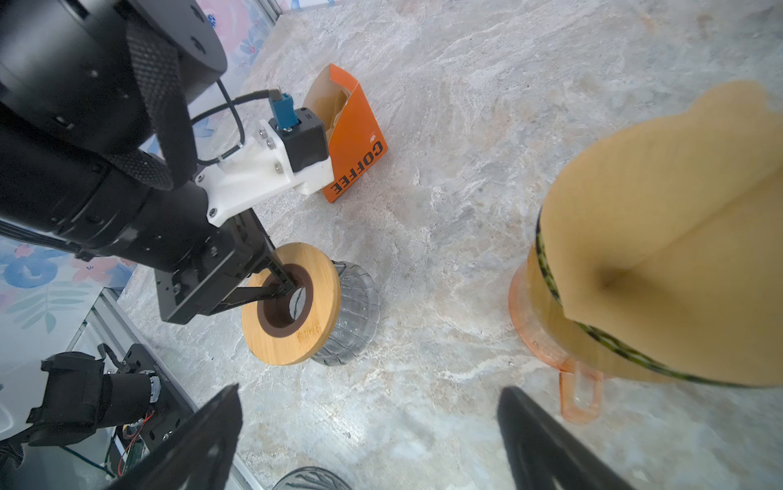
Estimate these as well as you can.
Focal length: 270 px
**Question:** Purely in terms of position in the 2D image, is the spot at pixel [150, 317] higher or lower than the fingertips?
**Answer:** Higher

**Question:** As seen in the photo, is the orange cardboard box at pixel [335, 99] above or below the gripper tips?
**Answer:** Above

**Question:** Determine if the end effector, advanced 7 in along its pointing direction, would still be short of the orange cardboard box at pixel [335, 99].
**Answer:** Yes

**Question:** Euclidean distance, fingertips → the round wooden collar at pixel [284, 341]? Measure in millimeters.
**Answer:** About 152 mm

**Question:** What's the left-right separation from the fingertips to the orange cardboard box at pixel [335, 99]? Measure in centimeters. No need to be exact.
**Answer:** 4 cm to the left

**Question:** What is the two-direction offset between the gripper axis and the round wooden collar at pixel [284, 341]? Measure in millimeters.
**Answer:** 70 mm to the left, 81 mm down

